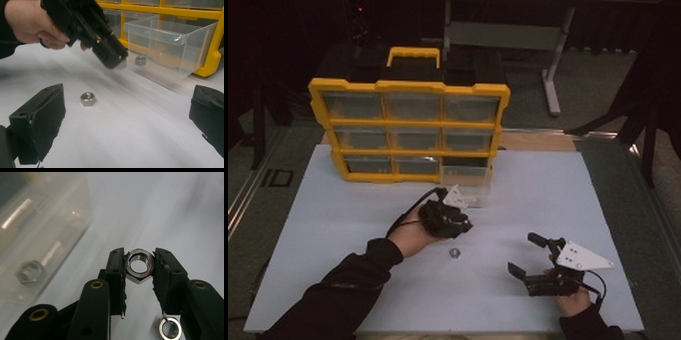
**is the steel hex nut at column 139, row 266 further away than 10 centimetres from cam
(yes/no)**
Yes

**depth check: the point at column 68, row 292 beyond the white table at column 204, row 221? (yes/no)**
No

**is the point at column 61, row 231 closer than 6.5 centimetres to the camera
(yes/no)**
No

